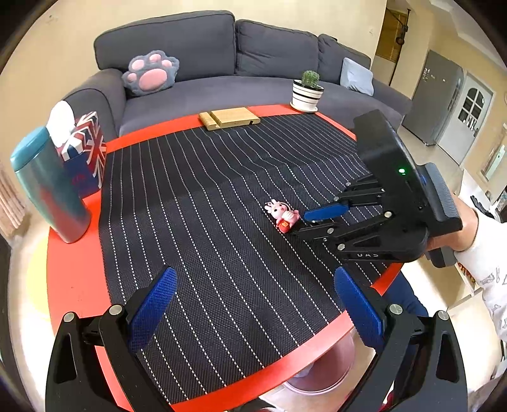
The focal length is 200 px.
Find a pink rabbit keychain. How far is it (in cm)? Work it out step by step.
Pixel: (285, 218)
Endpoints: (269, 201), (293, 225)
Apparent span = √((293 - 269)² + (225 - 201)²) = 34 px
Real span ≈ 4.5 cm
Distance from the camera = focal length · real span / apparent span = 200 · 4.5 / 34 = 26.5 cm
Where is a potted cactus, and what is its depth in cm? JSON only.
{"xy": [307, 93], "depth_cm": 46.9}
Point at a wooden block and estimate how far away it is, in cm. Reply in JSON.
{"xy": [240, 116], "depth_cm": 41.5}
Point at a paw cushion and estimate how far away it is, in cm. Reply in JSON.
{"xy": [150, 73], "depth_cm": 61.1}
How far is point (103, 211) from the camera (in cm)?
22.3
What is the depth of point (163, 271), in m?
0.10
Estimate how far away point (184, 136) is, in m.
0.36
